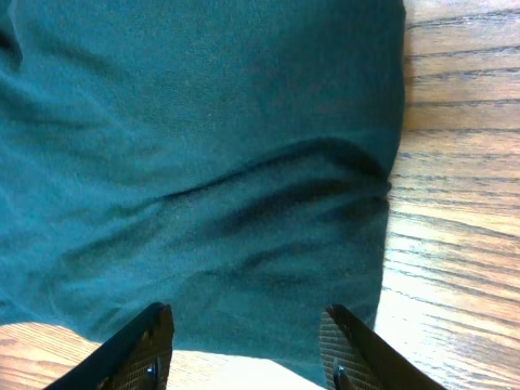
<question>To aim at the dark garment at (x=151, y=139), where should the TCP go, across and up or down?</question>
<answer>Left 0.038 m and up 0.032 m.</answer>
<question>Is the dark garment at (x=151, y=139) beyond where the jaws end up after a 0.03 m advance along their pointing direction? True or false?</question>
<answer>True.</answer>
